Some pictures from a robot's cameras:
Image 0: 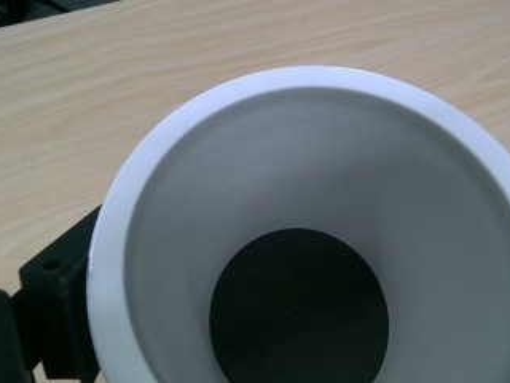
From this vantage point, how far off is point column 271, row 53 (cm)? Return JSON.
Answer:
{"estimate_cm": 22.9}
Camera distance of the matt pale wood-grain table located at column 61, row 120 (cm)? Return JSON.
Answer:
{"estimate_cm": 20.9}
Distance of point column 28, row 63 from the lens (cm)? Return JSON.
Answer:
{"estimate_cm": 23.6}
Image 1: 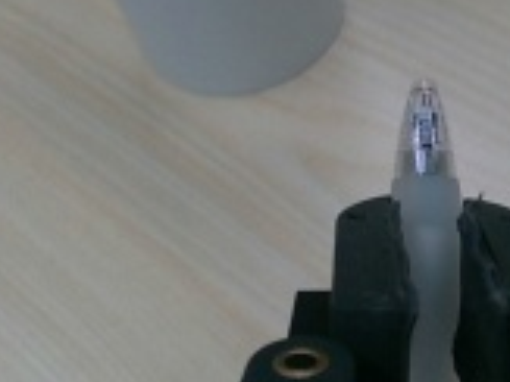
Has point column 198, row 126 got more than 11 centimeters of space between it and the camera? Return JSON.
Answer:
{"estimate": true}
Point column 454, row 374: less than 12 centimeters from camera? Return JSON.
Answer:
{"estimate": true}
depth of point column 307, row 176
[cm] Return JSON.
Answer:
{"estimate_cm": 23.1}
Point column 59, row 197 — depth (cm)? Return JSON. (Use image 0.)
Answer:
{"estimate_cm": 18.3}
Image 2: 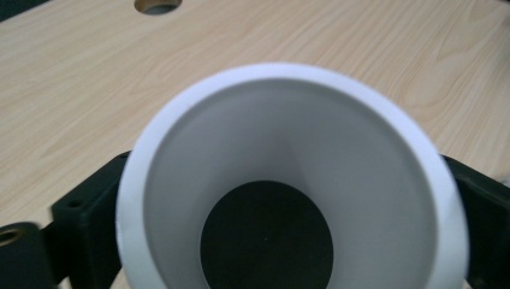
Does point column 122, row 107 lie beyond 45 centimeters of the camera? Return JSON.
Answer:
{"estimate": false}
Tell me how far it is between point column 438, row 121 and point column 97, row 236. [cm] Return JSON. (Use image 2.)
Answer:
{"estimate_cm": 22.9}
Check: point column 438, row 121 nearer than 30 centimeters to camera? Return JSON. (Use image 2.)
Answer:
{"estimate": true}
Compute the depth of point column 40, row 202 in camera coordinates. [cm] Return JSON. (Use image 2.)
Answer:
{"estimate_cm": 15.9}
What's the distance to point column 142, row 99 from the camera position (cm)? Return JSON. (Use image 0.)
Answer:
{"estimate_cm": 21.4}
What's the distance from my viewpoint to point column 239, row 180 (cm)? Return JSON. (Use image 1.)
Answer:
{"estimate_cm": 23.6}
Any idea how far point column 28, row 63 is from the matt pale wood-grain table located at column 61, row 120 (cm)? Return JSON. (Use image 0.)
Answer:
{"estimate_cm": 6.2}
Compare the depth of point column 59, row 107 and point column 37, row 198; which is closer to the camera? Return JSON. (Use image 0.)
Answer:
{"estimate": "point column 37, row 198"}
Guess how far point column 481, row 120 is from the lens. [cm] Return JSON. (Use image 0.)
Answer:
{"estimate_cm": 19.1}
